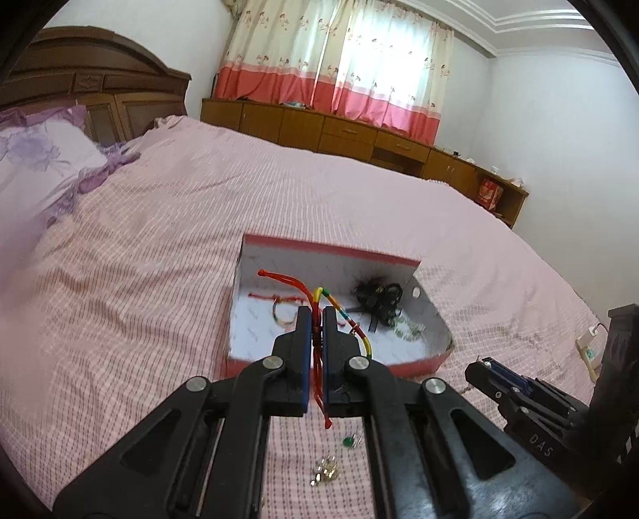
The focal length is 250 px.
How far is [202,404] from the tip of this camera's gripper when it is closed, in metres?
0.08

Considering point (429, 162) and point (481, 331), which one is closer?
point (481, 331)

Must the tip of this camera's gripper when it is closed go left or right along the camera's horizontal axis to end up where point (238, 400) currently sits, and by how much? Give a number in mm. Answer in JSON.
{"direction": "left", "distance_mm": 22}

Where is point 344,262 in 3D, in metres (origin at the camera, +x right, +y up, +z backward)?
(0.041, -0.010, -0.346)

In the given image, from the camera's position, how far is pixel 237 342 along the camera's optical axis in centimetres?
25.9

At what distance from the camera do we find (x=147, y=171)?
21.01 inches

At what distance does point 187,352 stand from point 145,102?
4.150 feet

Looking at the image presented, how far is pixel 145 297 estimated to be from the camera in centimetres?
25.5

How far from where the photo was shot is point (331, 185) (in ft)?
2.68

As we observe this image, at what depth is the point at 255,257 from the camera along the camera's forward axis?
0.32 meters

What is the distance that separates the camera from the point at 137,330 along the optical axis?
221 mm

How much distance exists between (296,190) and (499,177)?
2.10 m

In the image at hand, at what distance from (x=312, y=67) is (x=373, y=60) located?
2.172 ft

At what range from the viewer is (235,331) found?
271mm

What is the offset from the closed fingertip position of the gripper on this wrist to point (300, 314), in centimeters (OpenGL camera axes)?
(-0.7, 0.8, 2.2)

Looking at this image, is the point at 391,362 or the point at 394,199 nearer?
the point at 391,362

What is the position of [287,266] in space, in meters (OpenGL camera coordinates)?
(-0.039, -0.015, -0.338)

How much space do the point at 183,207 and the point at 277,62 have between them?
7.070ft

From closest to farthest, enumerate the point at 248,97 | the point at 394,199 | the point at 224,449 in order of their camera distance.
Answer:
the point at 224,449
the point at 394,199
the point at 248,97

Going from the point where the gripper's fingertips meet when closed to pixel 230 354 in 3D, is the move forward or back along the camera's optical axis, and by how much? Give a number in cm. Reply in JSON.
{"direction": "forward", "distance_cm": 6.6}

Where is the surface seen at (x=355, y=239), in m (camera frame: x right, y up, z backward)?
(0.087, 0.035, -0.526)

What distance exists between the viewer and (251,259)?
32.3 cm

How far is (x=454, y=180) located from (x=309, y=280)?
2.41 metres

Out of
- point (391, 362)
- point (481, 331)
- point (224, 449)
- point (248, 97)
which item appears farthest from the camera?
point (248, 97)

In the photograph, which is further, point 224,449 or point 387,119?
point 387,119

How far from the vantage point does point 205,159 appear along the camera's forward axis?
75.1 cm

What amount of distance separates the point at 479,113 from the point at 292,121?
2343mm
